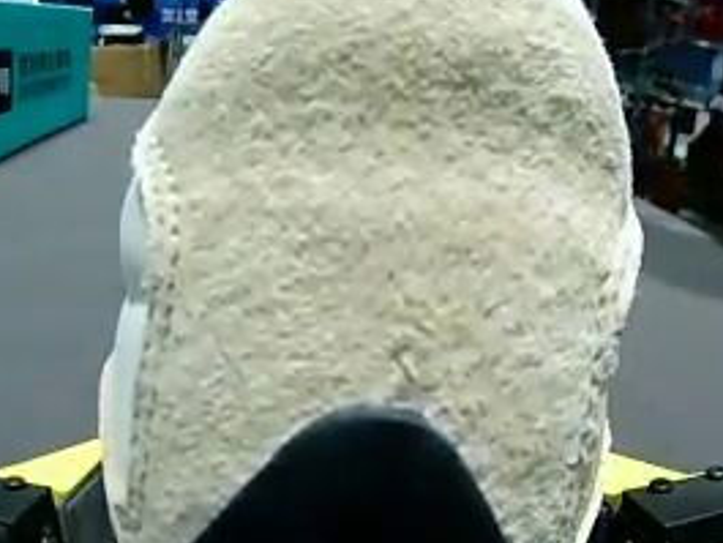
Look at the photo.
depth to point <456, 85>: 6.4 cm
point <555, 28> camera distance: 6.6 cm
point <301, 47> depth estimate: 6.2 cm
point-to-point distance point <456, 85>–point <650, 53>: 306.2 cm
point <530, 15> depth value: 6.5 cm
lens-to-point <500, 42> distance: 6.4 cm
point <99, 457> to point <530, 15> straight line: 10.5 cm
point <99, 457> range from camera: 9.9 cm
